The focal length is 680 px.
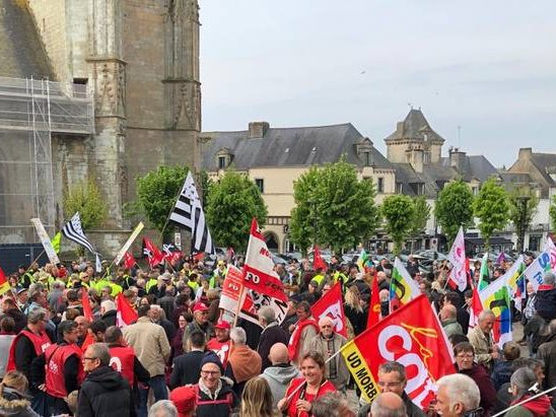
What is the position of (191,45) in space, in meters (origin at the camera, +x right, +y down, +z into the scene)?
(-5.08, -9.55, 39.34)

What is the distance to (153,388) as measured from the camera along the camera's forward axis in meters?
8.33

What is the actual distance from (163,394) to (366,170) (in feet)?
160

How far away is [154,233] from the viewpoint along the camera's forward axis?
1506 inches

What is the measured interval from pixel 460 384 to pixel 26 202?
3141cm

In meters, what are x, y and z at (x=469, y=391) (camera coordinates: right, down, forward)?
(1.27, 1.21, 4.52)

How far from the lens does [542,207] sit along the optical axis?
7119 cm

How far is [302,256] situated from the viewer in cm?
4522

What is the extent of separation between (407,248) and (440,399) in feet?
191

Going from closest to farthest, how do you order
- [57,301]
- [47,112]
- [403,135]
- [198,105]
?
1. [57,301]
2. [47,112]
3. [198,105]
4. [403,135]

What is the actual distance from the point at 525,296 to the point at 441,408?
488 inches

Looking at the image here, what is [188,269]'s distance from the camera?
1858 cm

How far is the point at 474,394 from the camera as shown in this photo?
179 inches

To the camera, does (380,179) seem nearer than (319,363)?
No

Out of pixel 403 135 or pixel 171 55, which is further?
pixel 403 135

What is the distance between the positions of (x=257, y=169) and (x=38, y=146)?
27.0m

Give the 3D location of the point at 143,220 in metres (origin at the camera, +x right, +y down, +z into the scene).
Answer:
(-7.42, 0.67, 37.05)

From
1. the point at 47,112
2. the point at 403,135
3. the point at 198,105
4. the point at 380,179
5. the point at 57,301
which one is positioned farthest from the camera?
the point at 403,135

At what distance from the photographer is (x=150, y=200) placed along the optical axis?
1383 inches

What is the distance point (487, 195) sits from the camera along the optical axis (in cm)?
5129

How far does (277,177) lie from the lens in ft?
188

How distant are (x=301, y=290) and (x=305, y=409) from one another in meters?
10.2

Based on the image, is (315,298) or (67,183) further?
(67,183)
